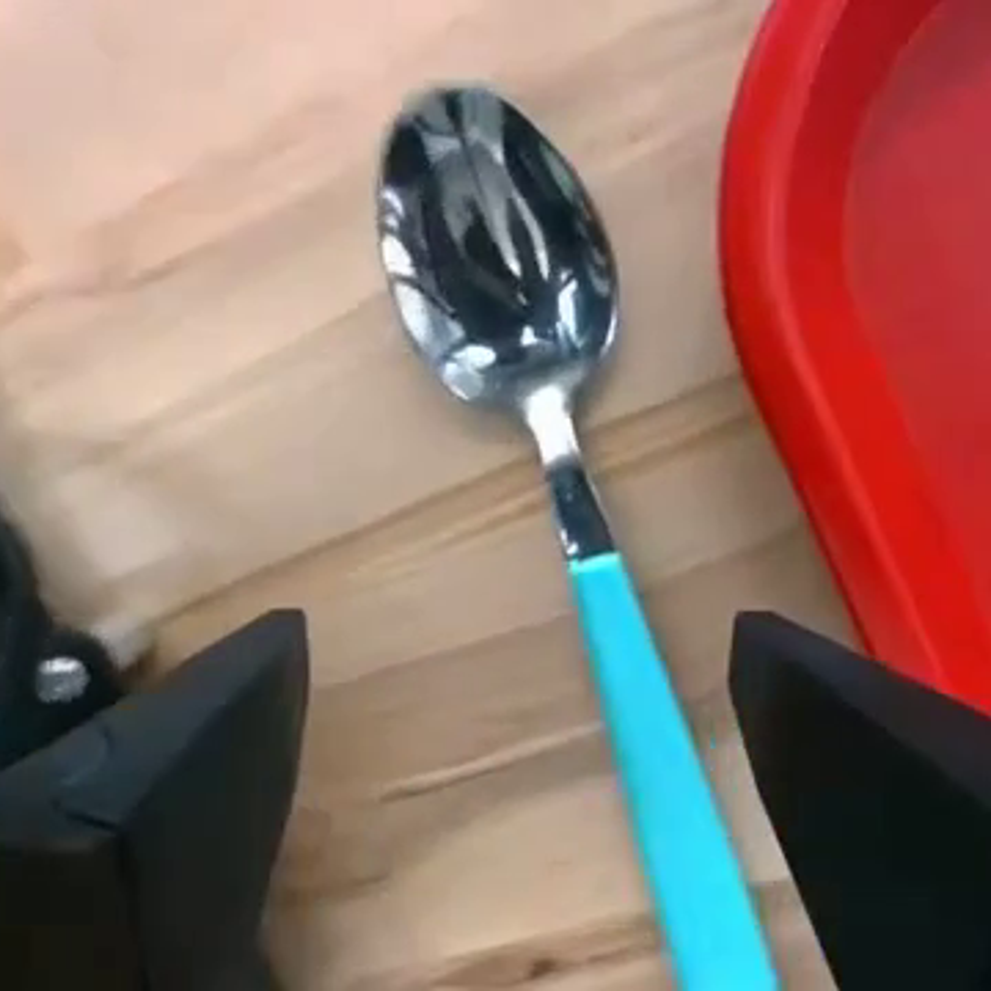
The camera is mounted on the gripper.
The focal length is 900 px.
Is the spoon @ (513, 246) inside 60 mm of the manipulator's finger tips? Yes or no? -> No
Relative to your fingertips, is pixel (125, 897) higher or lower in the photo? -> Lower
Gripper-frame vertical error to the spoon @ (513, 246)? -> Up by 44 mm
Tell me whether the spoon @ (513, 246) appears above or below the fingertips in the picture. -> Above
